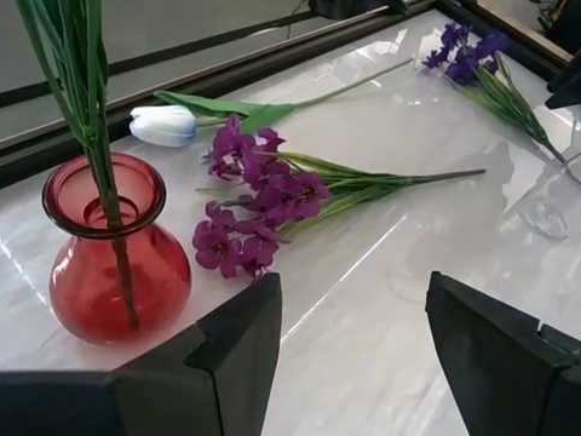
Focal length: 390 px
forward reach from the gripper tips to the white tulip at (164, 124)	20 cm
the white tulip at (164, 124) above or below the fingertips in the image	Above
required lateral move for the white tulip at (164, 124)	Left
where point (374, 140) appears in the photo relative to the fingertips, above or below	Above
